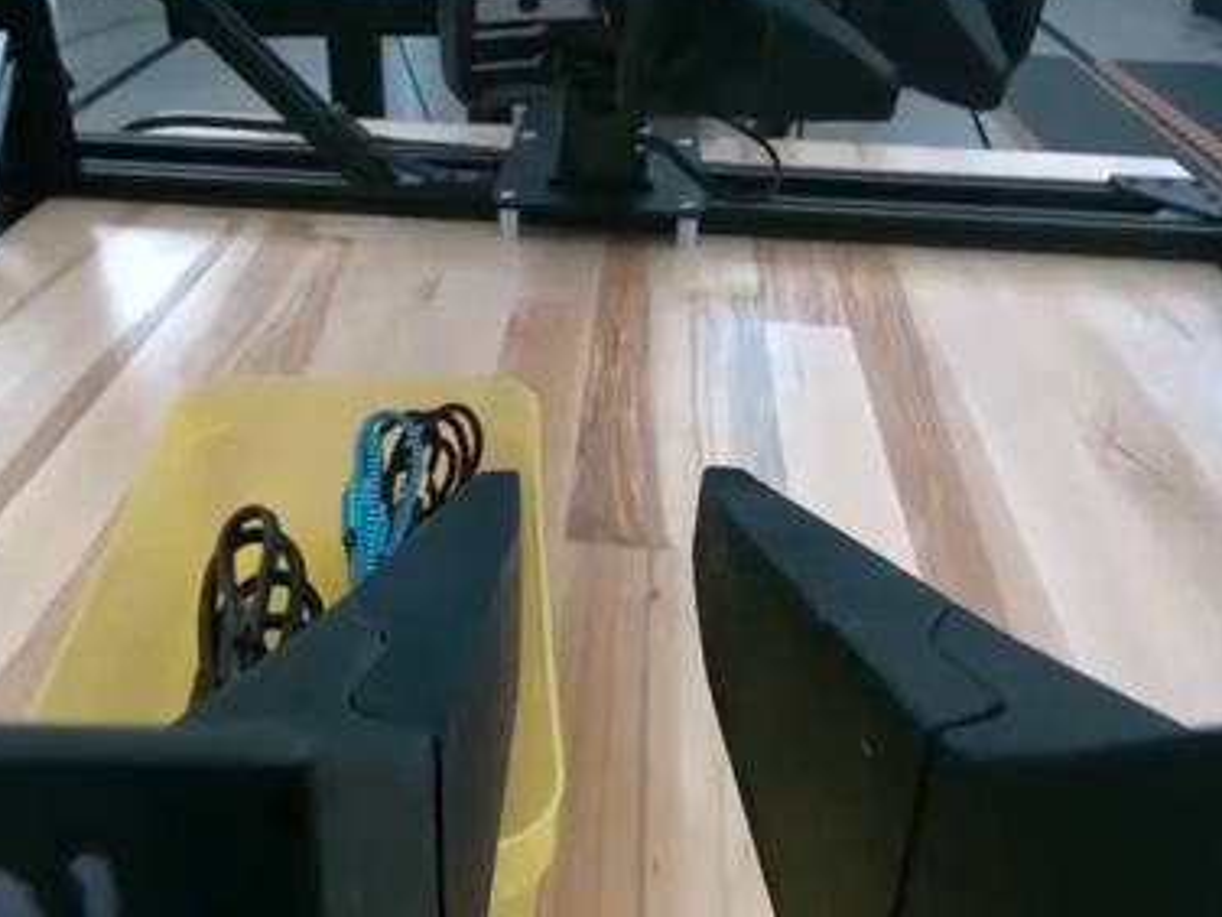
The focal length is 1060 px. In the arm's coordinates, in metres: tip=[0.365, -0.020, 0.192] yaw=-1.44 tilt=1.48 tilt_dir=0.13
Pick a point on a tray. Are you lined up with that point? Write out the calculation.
Tray: at (160, 622)
Going straight down, the gripper lands: below the picture
Error right in the picture: about -0.115 m
Error up in the picture: about 0.161 m
Picture right, in the arm's axes = (cos(yaw), sin(yaw)) = (cos(-1.44), sin(-1.44)) = (0.130, -0.991)
Picture up, in the arm's axes = (-sin(yaw), cos(yaw)) = (0.991, 0.130)
Move = error right * picture right + error up * picture up = -0.115 * (0.130, -0.991) + 0.161 * (0.991, 0.130) = (0.145, 0.135) m
Target = tip + move = (0.365, -0.020) + (0.145, 0.135) = (0.510, 0.115) m
Length of the move = sqrt(0.145^2 + 0.135^2) = 0.198 m
Lined up (within 0.02 m)? 0.198 >= 0.02, so no
